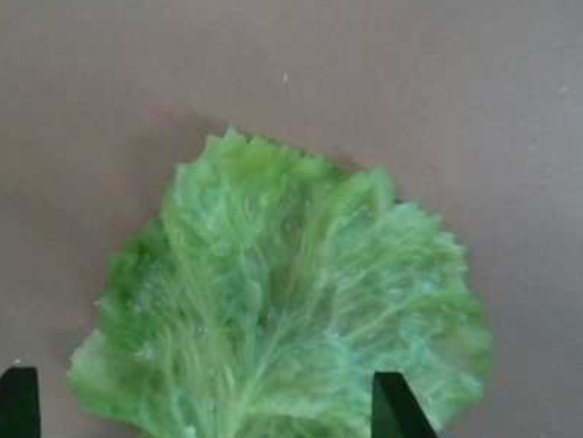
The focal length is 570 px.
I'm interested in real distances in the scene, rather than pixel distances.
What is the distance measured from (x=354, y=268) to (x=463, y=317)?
0.038 meters

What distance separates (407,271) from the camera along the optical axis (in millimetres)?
168

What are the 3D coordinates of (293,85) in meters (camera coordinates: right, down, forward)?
(0.000, -0.038, 0.162)

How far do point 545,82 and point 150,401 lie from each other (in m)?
0.146

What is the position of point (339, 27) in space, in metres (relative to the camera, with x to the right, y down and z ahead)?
(0.013, -0.053, 0.157)

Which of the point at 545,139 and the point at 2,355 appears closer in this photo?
the point at 545,139

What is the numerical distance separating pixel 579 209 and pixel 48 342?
0.170 meters

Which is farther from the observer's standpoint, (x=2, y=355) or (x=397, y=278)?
(x=2, y=355)

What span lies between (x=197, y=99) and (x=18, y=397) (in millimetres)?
91

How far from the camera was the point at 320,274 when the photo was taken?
0.162 meters

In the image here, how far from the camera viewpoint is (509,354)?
18.4 centimetres

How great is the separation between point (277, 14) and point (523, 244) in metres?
0.098

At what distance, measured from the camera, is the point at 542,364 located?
18.4 cm

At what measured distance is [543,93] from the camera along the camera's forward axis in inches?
6.32

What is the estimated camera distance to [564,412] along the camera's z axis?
188 millimetres

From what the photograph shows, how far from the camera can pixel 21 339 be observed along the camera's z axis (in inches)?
7.44

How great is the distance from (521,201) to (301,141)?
6.6cm

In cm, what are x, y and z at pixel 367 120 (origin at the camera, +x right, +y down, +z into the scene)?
(2.2, -2.8, 16.4)

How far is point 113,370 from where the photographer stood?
6.98 inches

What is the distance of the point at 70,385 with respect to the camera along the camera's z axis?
17.6 centimetres
